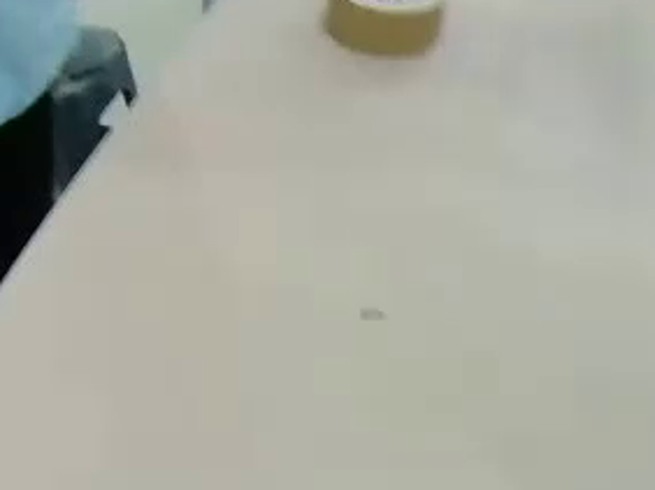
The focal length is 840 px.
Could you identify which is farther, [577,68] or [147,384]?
[577,68]

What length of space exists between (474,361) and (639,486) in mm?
129

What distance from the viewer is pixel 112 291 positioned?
0.538 metres

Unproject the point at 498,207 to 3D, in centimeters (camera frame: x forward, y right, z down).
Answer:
(61.9, 12.6, -2.9)

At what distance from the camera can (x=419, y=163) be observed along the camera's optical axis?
0.647 m

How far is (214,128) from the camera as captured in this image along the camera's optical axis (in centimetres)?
65.8

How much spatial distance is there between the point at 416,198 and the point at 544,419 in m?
0.203

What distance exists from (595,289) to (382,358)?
0.169 m

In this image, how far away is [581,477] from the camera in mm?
459

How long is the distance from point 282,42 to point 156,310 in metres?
0.322

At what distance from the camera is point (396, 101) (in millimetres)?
704

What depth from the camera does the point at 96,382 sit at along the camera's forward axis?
488 mm

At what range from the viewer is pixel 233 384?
0.494 meters

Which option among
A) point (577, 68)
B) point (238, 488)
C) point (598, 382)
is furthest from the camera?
point (577, 68)

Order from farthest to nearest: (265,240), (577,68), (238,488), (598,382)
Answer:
(577,68)
(265,240)
(598,382)
(238,488)

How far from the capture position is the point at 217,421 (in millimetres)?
475

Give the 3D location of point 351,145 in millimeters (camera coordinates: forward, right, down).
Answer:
(656, 17, -79)

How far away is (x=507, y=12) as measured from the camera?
0.835m

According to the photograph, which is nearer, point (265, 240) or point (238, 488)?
point (238, 488)

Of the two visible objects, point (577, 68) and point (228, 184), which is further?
point (577, 68)

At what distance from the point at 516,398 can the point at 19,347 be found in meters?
0.312

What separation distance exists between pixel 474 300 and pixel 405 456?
0.132 metres

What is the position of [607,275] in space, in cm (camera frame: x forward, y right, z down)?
(57.9, 20.0, 1.9)
